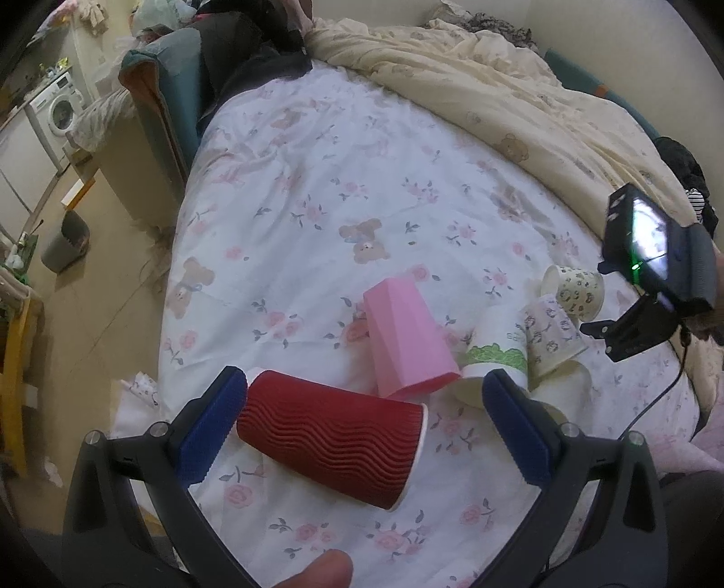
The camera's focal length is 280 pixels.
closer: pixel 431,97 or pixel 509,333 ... pixel 509,333
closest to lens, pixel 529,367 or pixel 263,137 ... pixel 529,367
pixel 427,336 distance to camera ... 20.8 cm
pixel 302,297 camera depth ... 27.0 cm
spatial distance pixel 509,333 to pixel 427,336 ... 7.9 cm
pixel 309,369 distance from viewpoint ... 23.9 cm
